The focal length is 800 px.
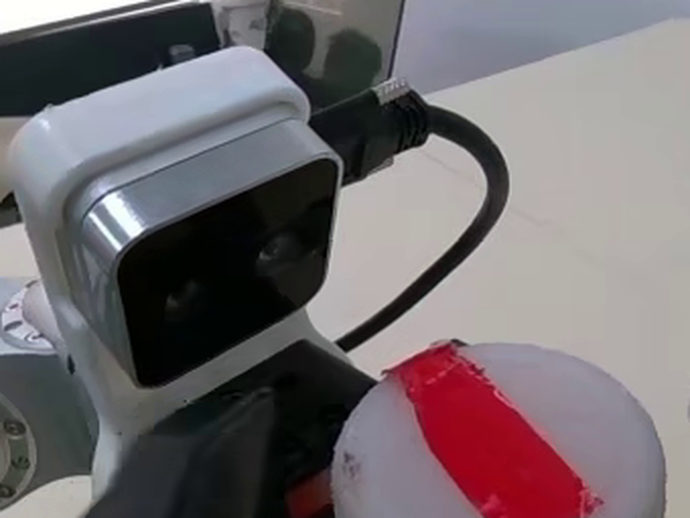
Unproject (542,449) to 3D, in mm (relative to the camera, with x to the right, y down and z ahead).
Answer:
(24, 23, 93)

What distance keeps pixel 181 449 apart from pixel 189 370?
7.9cm

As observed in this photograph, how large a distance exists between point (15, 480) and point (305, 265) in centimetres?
13.5

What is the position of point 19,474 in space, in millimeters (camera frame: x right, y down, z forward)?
(-95, 63, 234)

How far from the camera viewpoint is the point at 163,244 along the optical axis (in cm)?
12.5

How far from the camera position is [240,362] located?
166 mm

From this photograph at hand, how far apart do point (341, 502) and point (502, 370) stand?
1.09 inches

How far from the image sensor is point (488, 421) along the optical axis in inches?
3.88

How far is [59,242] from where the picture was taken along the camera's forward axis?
13.4 cm

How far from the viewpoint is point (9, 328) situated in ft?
0.755

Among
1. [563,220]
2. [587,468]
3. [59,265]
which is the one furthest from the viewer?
[563,220]

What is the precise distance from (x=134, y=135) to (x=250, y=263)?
28 mm

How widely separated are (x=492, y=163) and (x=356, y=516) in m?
0.121

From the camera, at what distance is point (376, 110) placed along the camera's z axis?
0.524 feet

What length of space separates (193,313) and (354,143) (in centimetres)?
4.5

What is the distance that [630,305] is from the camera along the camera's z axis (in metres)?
0.445

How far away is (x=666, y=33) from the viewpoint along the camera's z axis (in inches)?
33.30

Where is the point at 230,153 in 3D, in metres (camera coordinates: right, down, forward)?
(-0.018, -0.017, 0.133)

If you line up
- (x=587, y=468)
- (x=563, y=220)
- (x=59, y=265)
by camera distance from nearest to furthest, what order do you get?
(x=587, y=468) → (x=59, y=265) → (x=563, y=220)

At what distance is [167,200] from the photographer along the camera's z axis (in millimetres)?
125

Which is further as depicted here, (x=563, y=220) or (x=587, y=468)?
(x=563, y=220)

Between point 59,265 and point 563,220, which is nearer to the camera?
point 59,265
